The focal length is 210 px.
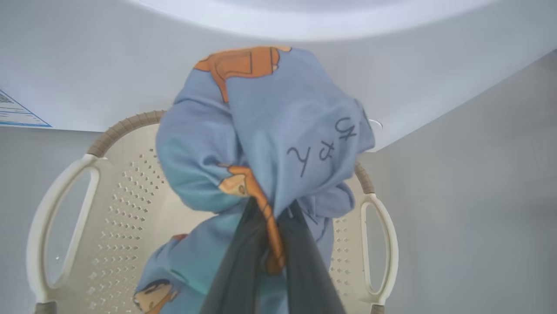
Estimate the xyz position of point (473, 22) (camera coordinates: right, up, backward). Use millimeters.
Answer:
(162, 105, -165)

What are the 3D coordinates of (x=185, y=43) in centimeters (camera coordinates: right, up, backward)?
(-7.0, 8.1, -16.1)

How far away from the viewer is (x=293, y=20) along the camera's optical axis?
0.164 meters

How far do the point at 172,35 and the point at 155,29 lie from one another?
12 mm

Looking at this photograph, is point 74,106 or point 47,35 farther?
point 74,106

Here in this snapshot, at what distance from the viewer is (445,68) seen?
0.713 feet

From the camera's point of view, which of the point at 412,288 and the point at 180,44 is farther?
the point at 412,288

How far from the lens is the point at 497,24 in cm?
16.8

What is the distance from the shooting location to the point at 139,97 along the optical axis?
0.673 ft

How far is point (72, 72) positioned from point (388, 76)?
0.944 feet

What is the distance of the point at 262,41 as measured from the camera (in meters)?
0.171

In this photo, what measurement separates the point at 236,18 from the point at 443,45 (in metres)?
0.184

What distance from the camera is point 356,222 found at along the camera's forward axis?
0.235m

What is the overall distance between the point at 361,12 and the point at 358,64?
4.7 cm

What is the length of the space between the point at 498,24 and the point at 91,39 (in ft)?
1.050

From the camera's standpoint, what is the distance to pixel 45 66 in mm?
154

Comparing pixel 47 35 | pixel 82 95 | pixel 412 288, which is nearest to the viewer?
pixel 47 35

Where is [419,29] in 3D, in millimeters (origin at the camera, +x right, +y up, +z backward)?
(115, 98, -167)

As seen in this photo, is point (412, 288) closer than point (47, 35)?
No

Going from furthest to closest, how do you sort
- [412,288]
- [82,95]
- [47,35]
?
[412,288] → [82,95] → [47,35]

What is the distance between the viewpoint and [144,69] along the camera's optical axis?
0.175 m

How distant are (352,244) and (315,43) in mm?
204

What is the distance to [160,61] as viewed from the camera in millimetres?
170
